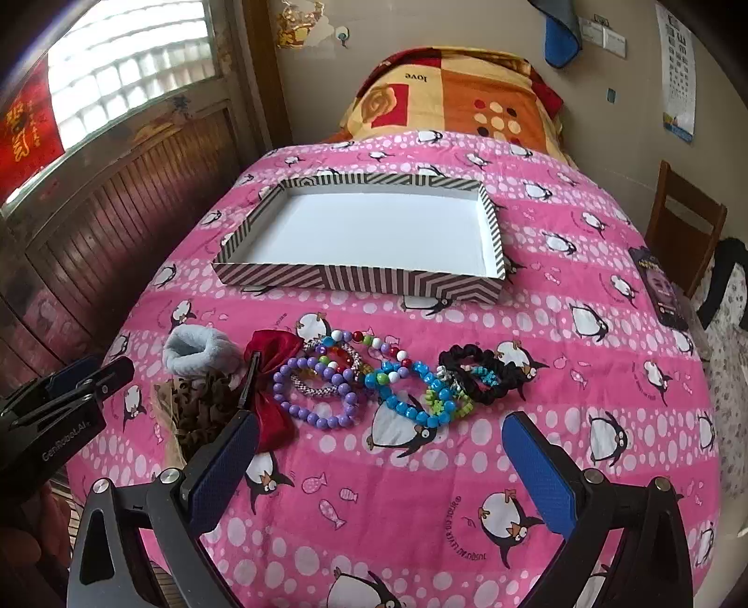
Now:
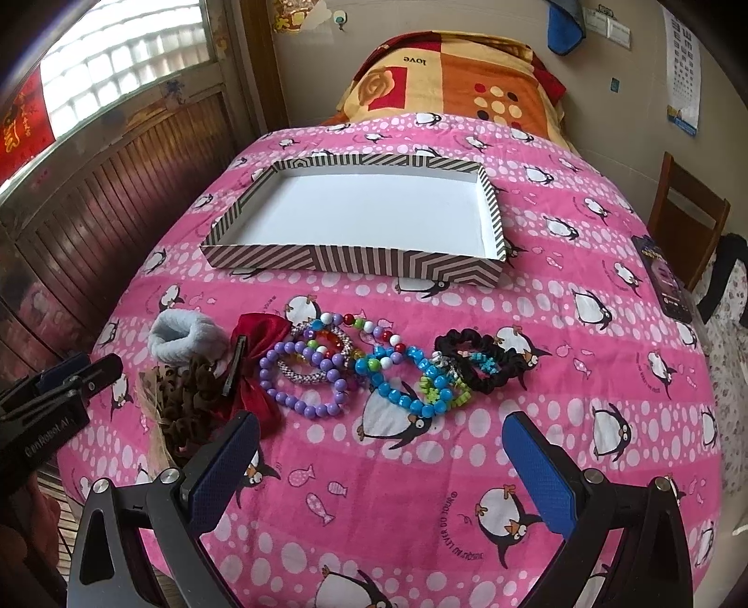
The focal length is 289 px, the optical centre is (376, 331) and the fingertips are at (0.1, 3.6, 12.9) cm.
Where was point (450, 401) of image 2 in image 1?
[454, 412]
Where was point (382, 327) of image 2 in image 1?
[389, 343]
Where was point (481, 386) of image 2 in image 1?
[482, 397]
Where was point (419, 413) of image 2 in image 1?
[425, 424]
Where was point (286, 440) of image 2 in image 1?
[299, 450]
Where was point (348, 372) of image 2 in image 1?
[357, 386]
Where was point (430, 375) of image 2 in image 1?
[435, 388]
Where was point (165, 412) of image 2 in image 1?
[181, 424]
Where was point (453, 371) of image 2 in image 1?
[456, 384]
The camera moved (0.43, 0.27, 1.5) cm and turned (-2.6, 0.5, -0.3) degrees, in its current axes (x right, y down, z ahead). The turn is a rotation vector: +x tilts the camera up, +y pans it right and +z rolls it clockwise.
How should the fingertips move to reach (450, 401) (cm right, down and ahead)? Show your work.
Match in image 1: (454, 412)
Lens distortion: small
Corrected for the turn = (454, 412) rotated by (2.6, -0.5, 0.3) degrees = (450, 398)
Parallax in y = 398 - 401 = -3 px, too small to triangulate
Depth ≈ 20.1 cm
Right of the camera ≈ 5.4 cm
Down from the camera ≈ 5.1 cm
Offset = (right, down, depth) - fingertips = (5.4, 5.1, 20.1) - (0.1, 3.6, 12.9) = (5.3, 1.5, 7.2) cm
Between the fingers? no
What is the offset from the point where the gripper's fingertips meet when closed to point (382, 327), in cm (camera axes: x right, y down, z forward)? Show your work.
Match in image 1: (389, 343)
Lens distortion: small
Corrected for the turn = (389, 343) rotated by (2.6, -0.5, 0.3) degrees = (386, 330)
Parallax in x = 386 - 382 = 4 px, too small to triangulate
Depth ≈ 23.9 cm
Right of the camera = (x - centre x) · depth / focal length = (382 - 376) · 23.9 / 289 = 0.5 cm
Down from the camera = (y - centre y) · depth / focal length = (327 - 331) · 23.9 / 289 = -0.3 cm
Offset = (right, down, depth) - fingertips = (0.5, -0.3, 23.9) - (0.1, 3.6, 12.9) = (0.4, -3.9, 11.0) cm
Between the fingers? no
